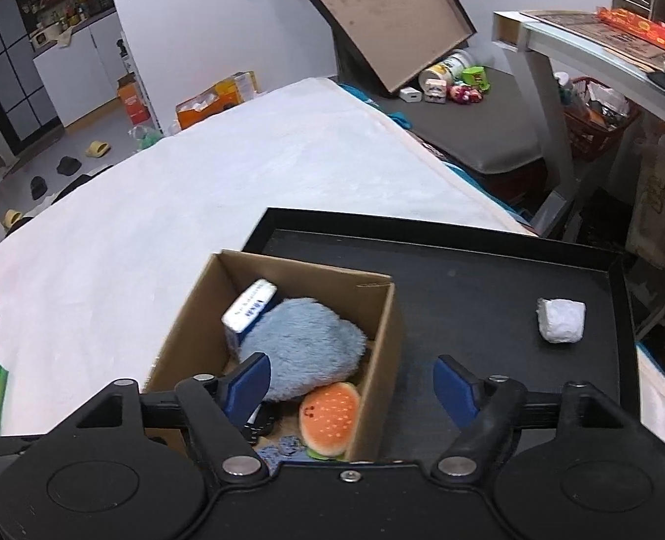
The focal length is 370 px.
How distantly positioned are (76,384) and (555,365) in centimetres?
50.6

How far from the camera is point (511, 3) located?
62.4 cm

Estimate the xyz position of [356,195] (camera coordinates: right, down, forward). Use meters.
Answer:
(0.030, -0.095, 0.458)

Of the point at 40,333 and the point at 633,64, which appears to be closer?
the point at 633,64

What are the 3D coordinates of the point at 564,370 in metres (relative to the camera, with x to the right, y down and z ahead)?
(0.207, 0.091, 0.274)

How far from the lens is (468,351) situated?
1.003ft

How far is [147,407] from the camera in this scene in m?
0.081

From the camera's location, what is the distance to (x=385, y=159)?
49.3 centimetres

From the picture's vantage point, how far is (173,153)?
617 millimetres

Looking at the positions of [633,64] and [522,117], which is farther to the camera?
[522,117]

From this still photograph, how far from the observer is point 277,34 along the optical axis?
135.0 centimetres

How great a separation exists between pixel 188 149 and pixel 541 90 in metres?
0.579

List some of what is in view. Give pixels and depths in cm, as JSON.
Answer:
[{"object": "black tray", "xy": [489, 282], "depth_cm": 34.4}, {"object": "wad", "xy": [561, 320], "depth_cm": 27.4}]

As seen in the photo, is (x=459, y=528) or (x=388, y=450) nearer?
(x=459, y=528)

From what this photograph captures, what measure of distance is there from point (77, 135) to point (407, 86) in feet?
7.924

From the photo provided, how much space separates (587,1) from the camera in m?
0.456

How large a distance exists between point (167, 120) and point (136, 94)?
2.022ft

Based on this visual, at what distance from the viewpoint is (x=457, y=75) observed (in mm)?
678
